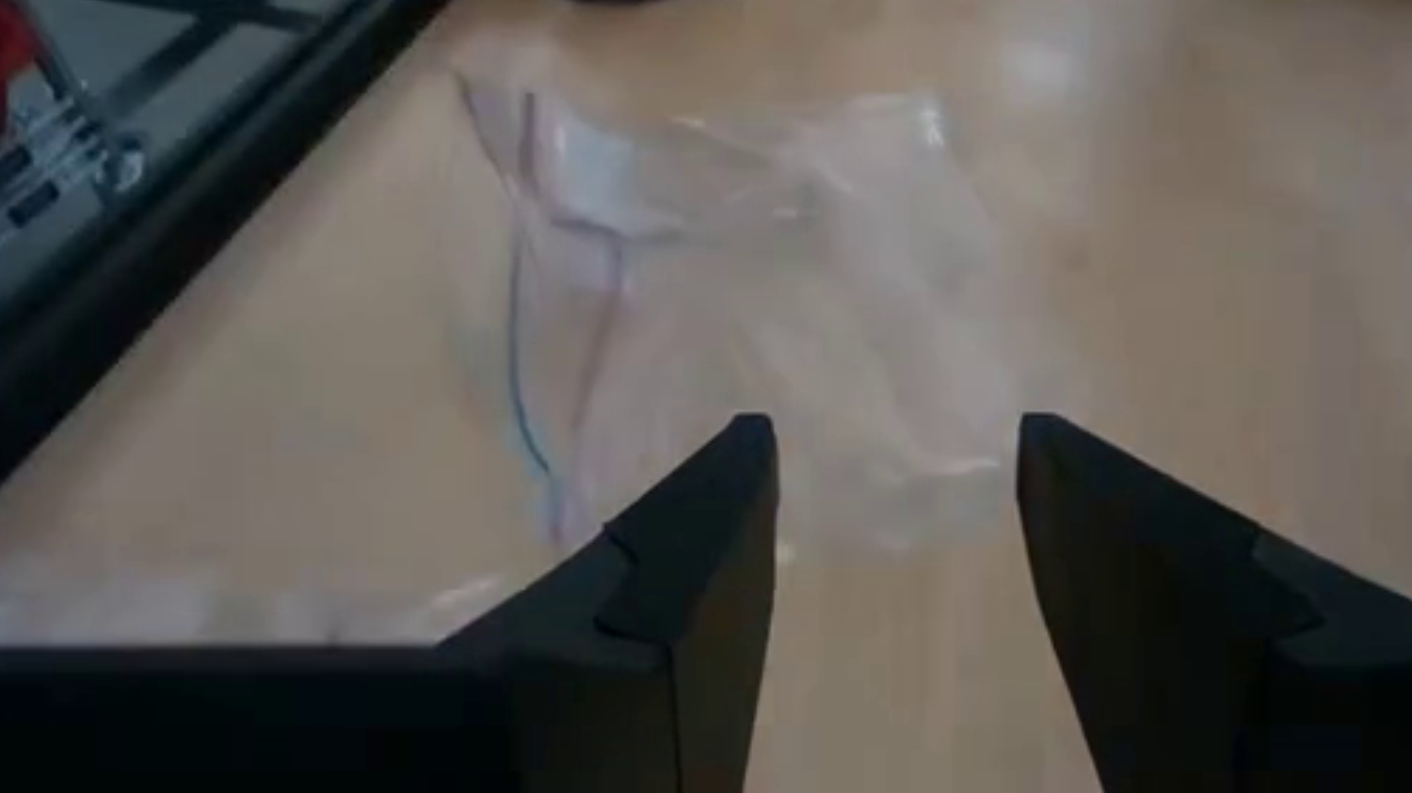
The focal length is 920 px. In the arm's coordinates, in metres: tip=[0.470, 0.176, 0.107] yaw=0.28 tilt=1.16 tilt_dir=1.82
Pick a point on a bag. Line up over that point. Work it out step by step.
Bag: pixel (738, 286)
Where the gripper would land: (839, 774)
Offset right in the image ≈ -0.030 m
Offset up in the image ≈ 0.134 m
Image right, in the arm's axes = (cos(yaw), sin(yaw)) = (cos(0.28), sin(0.28)) = (0.961, 0.276)
Image up, in the arm's axes = (-sin(yaw), cos(yaw)) = (-0.276, 0.961)
Move = offset right * image right + offset up * image up = -0.030 * (0.961, 0.276) + 0.134 * (-0.276, 0.961) = (-0.066, 0.120) m
Target = tip + move = (0.470, 0.176) + (-0.066, 0.120) = (0.404, 0.296) m
Length of the move = sqrt((-0.066)^2 + 0.120^2) = 0.137 m
Lined up before the move (within 0.02 m)? 0.137 >= 0.02, so no
